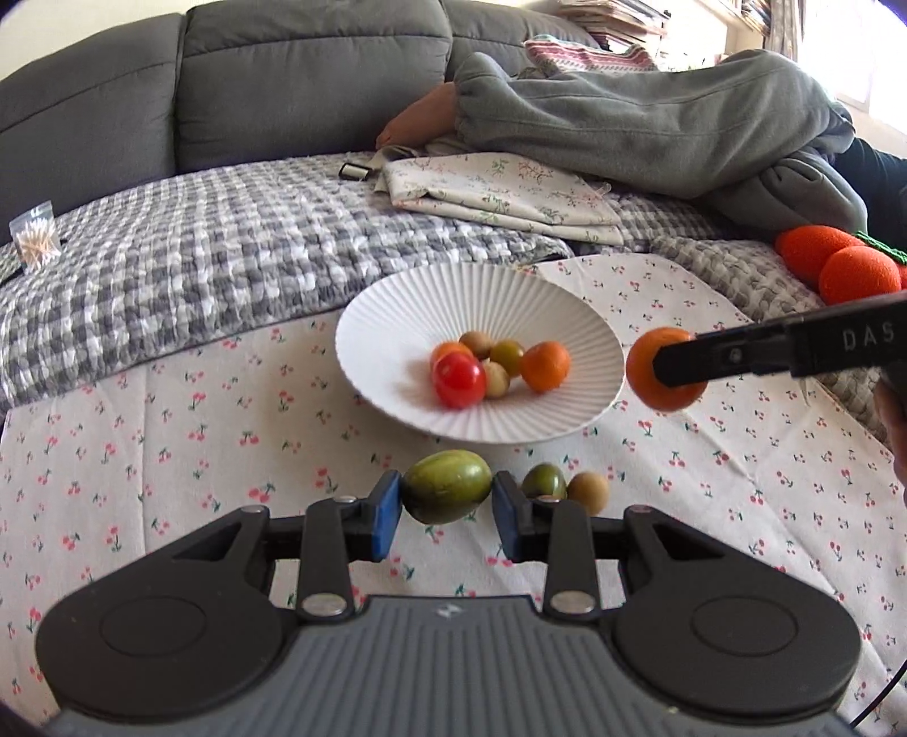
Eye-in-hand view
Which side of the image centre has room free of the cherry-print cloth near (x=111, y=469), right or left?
Right.

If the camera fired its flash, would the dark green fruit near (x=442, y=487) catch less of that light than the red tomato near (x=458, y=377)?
No.

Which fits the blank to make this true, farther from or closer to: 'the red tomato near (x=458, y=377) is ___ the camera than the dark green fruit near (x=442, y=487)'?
Farther from.

